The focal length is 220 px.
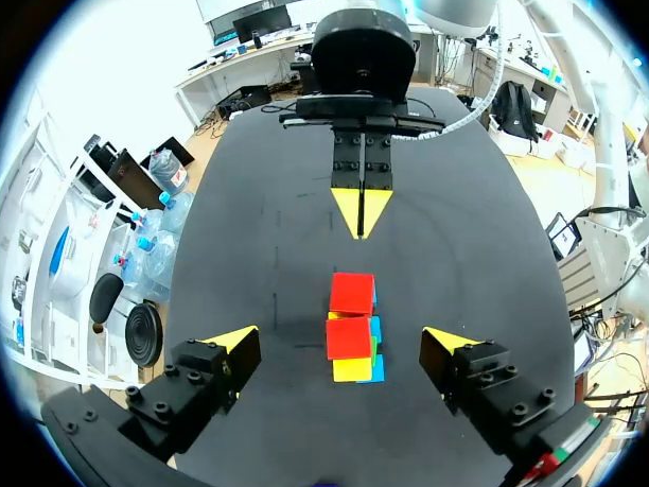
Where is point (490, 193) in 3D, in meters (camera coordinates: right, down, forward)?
(0.290, -0.091, 0.306)

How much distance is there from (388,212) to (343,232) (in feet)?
0.25

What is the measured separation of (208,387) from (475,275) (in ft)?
1.04

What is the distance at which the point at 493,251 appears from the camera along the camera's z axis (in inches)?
10.28

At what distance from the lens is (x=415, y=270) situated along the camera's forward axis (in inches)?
10.85

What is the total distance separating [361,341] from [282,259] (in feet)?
0.65

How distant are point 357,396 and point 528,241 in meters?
0.35

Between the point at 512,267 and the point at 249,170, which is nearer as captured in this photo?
the point at 512,267

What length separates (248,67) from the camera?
2.15 meters

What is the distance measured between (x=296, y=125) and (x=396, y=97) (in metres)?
0.09

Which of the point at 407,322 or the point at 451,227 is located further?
the point at 451,227

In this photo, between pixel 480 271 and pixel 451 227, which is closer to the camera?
pixel 480 271

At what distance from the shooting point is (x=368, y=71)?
11.9 cm

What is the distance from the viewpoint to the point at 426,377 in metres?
0.21

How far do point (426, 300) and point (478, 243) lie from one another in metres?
0.12

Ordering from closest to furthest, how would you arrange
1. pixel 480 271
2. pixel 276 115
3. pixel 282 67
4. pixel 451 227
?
pixel 480 271 → pixel 451 227 → pixel 276 115 → pixel 282 67

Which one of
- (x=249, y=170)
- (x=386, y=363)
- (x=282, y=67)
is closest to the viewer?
(x=386, y=363)

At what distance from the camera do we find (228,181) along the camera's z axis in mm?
426

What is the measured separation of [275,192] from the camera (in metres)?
0.38

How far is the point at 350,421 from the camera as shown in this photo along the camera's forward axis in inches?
7.92

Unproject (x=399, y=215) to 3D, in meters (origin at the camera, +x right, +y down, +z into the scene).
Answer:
(0.111, -0.041, 0.317)

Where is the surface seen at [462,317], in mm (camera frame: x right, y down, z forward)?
(175, 94, 233)

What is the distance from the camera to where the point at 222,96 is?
97.51 inches
